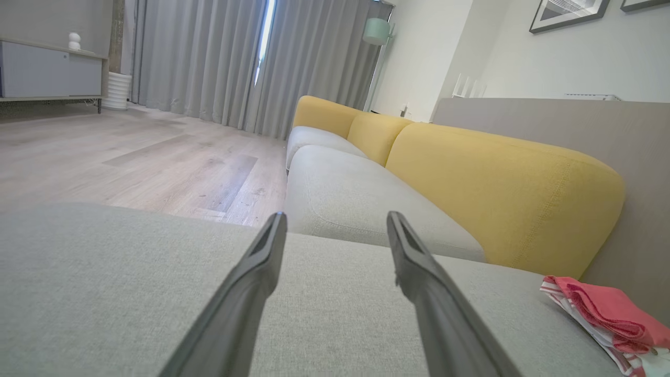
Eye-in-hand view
hey which is further back, the surface at (343, 29) or the surface at (138, 161)
surface at (343, 29)

Tell me how far into the scene the surface at (241, 156) sits, measured from the camera. Give it in feet. No need to be exact. Number only.
7

The surface at (501, 55): less than 3 ft from camera? (yes/no)
No

Estimate how far from the lens the surface at (504, 26) is. Give it in feet. No need to be exact. Number only.
5

What's the straight distance from the surface at (138, 161) over to the surface at (501, 55)? Give it in feet. No need to be exact. Number only.
8

Distance of the surface at (617, 273) from the lens? Give it in feet. No need to be exact. Number only.
2

Tell me if the surface at (433, 34) is nearer to the camera than 3 ft. (yes/no)
No

Estimate how far the surface at (241, 156) lies from the surface at (504, 26) in the physical scene. Give it in feet. No need to be exact. Number only.
7

